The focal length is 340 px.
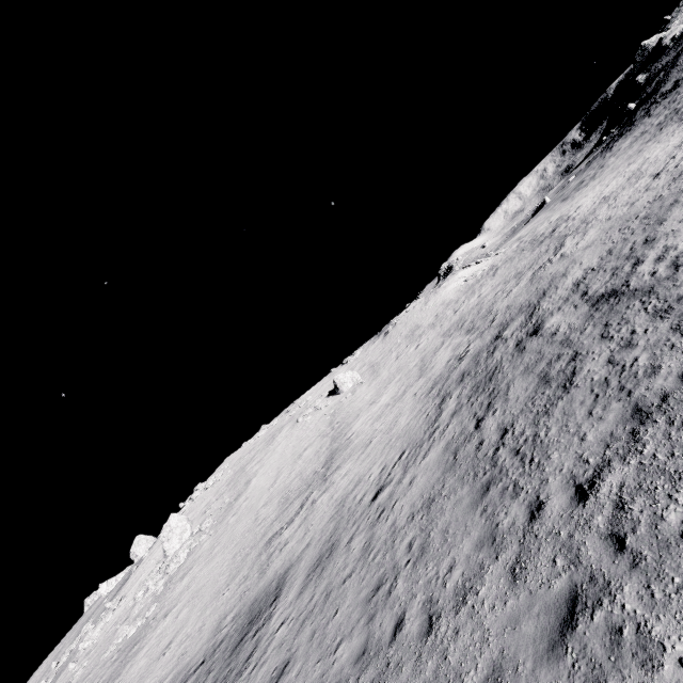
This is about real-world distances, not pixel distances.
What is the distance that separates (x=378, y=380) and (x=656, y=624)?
3156cm

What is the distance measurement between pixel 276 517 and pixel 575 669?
2285cm

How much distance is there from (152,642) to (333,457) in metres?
16.3

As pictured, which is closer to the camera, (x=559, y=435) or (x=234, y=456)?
(x=559, y=435)

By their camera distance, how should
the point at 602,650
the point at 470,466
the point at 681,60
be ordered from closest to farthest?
the point at 602,650
the point at 470,466
the point at 681,60

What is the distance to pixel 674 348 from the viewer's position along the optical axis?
776 centimetres

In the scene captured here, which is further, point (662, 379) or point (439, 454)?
point (439, 454)

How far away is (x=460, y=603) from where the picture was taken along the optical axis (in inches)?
272

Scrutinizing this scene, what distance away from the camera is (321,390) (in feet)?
163

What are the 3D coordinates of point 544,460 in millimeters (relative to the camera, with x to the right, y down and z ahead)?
(4925, 2883, 8273)

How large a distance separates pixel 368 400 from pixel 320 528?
15785 mm

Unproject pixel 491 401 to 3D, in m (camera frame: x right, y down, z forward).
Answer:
(5.89, 2.37, 13.41)

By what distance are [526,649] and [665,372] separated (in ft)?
20.4

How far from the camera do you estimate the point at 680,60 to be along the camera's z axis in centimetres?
6769

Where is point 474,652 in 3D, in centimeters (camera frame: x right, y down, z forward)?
(228, 533, 585)

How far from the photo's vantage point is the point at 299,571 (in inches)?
597

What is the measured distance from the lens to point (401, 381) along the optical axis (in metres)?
29.3

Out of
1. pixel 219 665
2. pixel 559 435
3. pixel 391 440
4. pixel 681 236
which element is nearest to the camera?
pixel 559 435

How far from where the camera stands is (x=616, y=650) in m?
4.35

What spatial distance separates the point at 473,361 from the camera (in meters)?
19.6

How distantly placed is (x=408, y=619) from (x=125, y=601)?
3926 centimetres

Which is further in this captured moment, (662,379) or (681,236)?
(681,236)

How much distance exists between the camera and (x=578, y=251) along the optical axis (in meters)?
20.8
